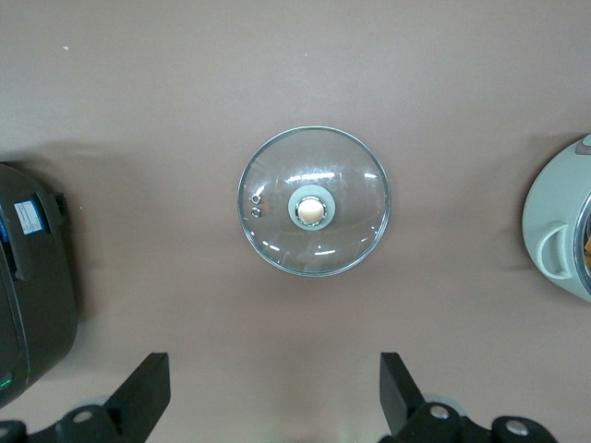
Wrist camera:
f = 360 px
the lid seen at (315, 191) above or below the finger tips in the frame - above
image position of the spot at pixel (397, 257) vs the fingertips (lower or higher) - higher
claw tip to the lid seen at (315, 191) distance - 39.6 cm
